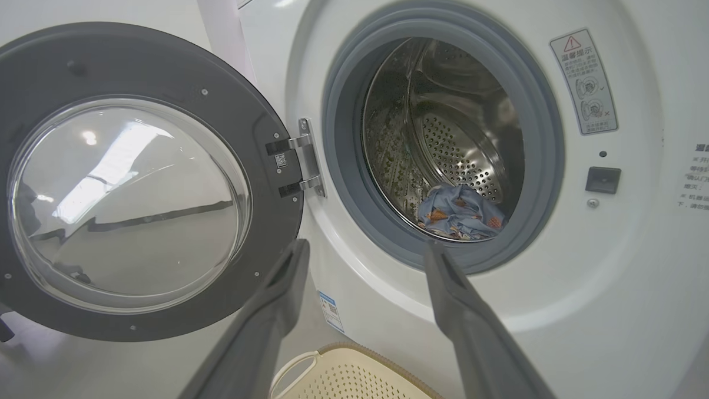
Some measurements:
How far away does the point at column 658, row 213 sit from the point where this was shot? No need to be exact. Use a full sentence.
In this image, the depth of the point at column 658, row 213 is roughly 20cm.

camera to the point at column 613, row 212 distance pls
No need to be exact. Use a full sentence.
The point at column 613, row 212 is at a depth of 24cm.

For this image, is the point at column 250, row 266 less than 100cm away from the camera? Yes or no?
Yes

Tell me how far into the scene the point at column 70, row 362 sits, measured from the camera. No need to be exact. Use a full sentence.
Relative to the camera, the point at column 70, row 362 sits at a depth of 75cm.

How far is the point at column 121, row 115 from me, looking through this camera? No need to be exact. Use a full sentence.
The camera is separated from the point at column 121, row 115 by 36cm.

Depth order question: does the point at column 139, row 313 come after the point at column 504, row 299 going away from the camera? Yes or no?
Yes

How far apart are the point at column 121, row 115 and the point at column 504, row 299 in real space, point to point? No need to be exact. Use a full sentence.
The distance of the point at column 121, row 115 from the point at column 504, row 299 is about 52cm.

